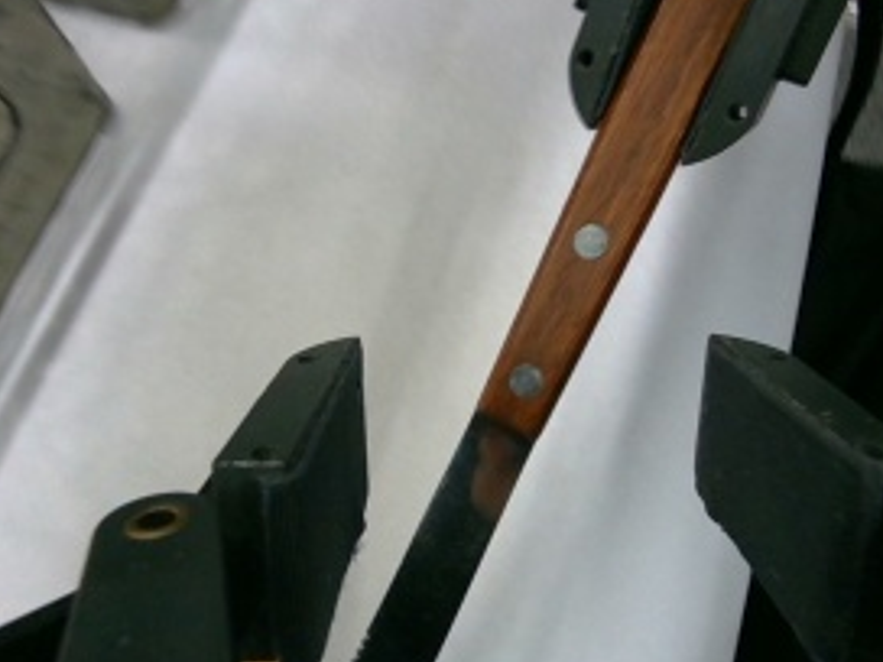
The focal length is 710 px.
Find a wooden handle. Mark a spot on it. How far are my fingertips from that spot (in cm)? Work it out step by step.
Where the fingertips would meet: at (536, 388), depth ≈ 11.4 cm
Wooden handle: at (637, 147), depth ≈ 9.8 cm
Forward = object depth - fingertip depth = 9.8 - 11.4 = -1.6 cm
Right of the fingertips ≈ 1.3 cm
Down from the fingertips ≈ -3.5 cm
Straight-line distance = √(forward² + right² + down²) = √((-1.6)² + 1.3² + (-3.5)²) = 4.1 cm
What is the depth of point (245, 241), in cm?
23.1
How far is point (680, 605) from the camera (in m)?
0.191
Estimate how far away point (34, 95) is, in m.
0.211
